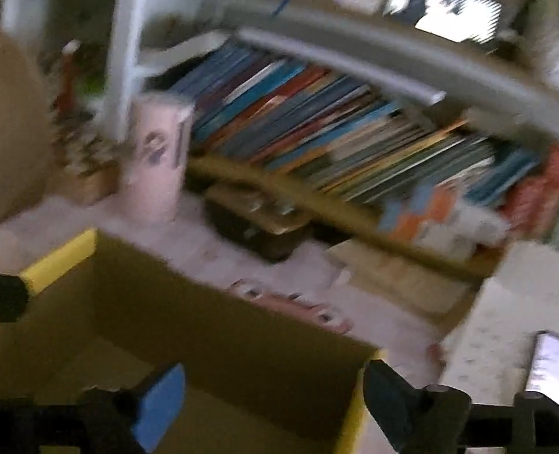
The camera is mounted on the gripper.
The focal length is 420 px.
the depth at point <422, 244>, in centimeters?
61.2
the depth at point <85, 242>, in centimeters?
31.0
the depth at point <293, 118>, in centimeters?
67.0
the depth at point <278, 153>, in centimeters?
70.1
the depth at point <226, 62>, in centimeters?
66.8
